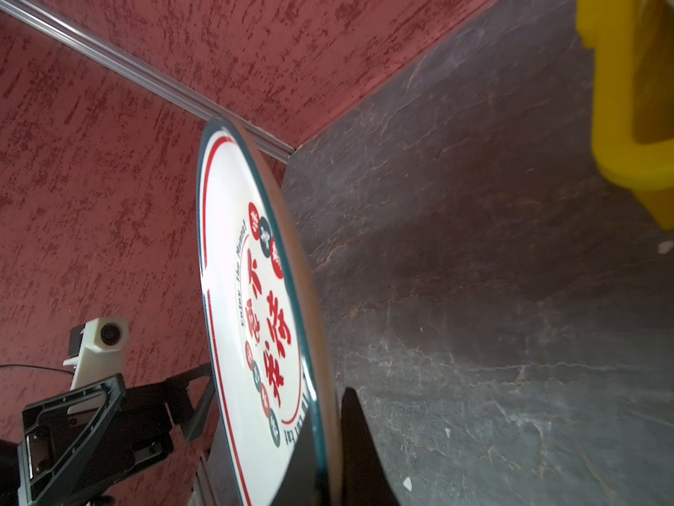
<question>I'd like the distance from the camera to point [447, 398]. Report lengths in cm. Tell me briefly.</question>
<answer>Estimated at 24.1 centimeters.</answer>
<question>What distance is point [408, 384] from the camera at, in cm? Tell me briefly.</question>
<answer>About 27.4 centimeters.</answer>
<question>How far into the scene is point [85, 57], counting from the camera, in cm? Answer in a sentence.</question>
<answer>The camera is 56.1 centimeters from point [85, 57].</answer>
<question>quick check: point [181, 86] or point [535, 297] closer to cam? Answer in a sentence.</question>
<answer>Point [535, 297] is closer.</answer>
